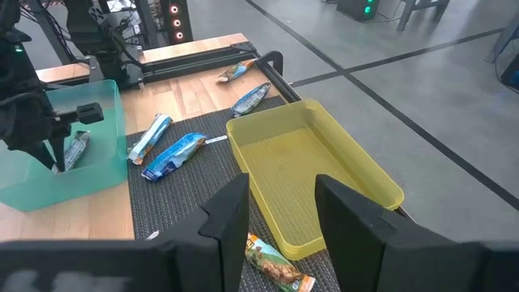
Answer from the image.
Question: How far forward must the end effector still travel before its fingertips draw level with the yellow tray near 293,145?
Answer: ~0.384m.

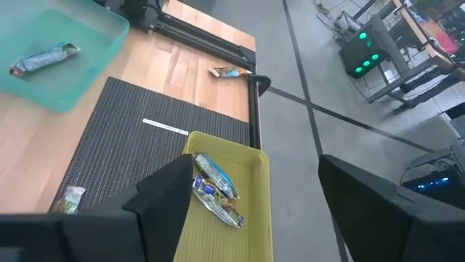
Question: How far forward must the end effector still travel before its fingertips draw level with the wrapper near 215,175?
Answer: ~0.328m.

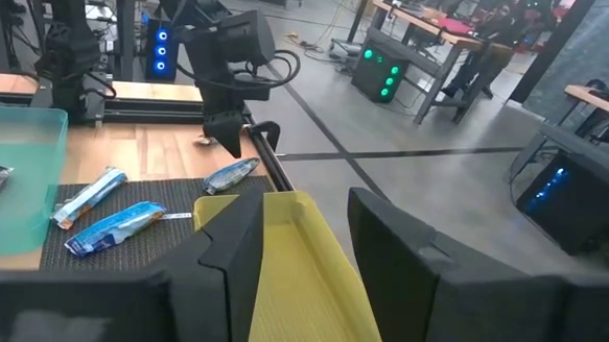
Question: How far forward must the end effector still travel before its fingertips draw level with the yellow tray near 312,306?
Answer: ~0.255m.

